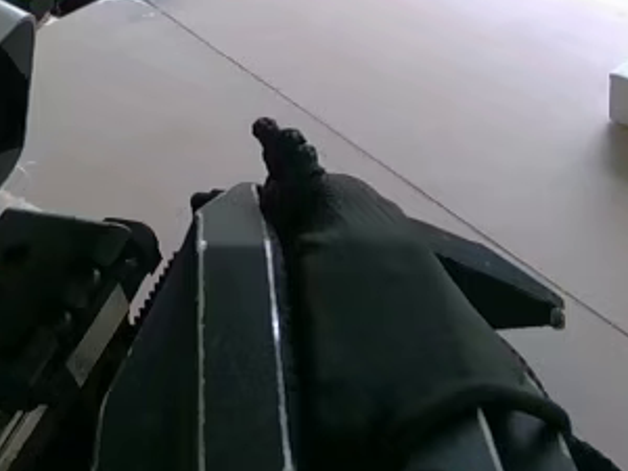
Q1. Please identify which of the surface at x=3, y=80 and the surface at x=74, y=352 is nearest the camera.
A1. the surface at x=3, y=80

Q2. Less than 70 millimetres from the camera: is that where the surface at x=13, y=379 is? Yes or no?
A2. no

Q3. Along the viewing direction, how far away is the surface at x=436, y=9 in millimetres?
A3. about 518 millimetres

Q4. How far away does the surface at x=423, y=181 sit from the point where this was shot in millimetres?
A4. about 403 millimetres

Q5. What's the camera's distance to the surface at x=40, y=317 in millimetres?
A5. about 148 millimetres

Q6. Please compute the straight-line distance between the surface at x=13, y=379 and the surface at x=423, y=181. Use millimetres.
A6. about 288 millimetres

